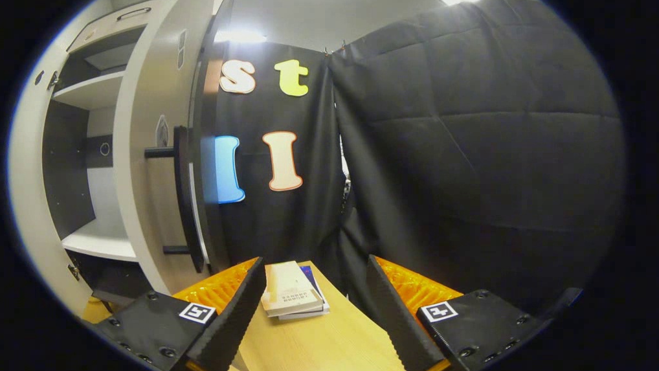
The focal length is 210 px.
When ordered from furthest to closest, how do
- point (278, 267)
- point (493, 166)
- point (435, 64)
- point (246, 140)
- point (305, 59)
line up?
1. point (305, 59)
2. point (246, 140)
3. point (278, 267)
4. point (435, 64)
5. point (493, 166)

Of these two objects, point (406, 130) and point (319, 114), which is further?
point (319, 114)

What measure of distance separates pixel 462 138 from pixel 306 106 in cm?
79.5

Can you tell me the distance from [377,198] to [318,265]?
0.556m

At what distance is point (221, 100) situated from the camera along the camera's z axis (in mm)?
729

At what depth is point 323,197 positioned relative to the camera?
105.3cm

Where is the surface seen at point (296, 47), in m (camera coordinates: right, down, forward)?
(-0.185, -0.923, 0.945)

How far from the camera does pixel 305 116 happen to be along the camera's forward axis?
3.323 ft

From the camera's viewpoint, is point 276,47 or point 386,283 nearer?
point 386,283

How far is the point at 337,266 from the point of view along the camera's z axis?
1.100m

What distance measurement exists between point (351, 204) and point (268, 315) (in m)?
0.733

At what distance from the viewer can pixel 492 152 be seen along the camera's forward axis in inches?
17.47

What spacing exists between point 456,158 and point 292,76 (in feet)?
3.012

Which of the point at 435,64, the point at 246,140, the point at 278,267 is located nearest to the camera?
the point at 435,64

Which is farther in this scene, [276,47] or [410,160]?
[276,47]

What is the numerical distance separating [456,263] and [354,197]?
62.1cm

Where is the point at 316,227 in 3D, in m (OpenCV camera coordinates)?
(-0.067, 0.250, 1.048)

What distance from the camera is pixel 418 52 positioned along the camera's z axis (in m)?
0.561

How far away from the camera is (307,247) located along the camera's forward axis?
1033 millimetres

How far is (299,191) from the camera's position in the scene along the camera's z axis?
1.004 metres

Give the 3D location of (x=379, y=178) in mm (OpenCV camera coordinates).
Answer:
(213, -32, 849)

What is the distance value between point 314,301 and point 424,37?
1098 mm

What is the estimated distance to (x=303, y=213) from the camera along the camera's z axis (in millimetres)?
1021
